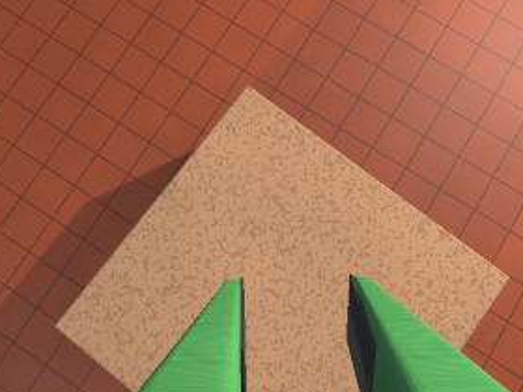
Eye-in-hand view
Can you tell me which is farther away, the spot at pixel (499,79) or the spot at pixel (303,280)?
spot at pixel (499,79)
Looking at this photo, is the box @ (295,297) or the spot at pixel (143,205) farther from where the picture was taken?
spot at pixel (143,205)
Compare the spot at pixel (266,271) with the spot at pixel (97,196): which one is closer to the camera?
spot at pixel (266,271)
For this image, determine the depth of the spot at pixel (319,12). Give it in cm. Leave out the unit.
35.2
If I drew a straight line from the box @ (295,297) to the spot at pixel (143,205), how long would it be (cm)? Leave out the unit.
12.4
